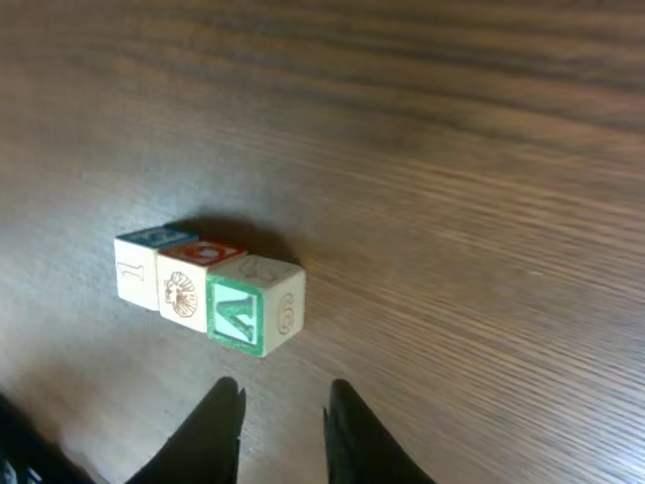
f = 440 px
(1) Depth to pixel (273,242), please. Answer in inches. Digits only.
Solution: 7.6
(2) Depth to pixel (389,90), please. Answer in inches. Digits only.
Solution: 6.1
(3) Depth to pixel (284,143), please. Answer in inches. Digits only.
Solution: 7.0
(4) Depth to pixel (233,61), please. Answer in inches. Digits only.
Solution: 7.2
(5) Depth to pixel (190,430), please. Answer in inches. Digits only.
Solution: 2.6
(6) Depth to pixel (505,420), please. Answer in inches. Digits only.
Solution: 6.3
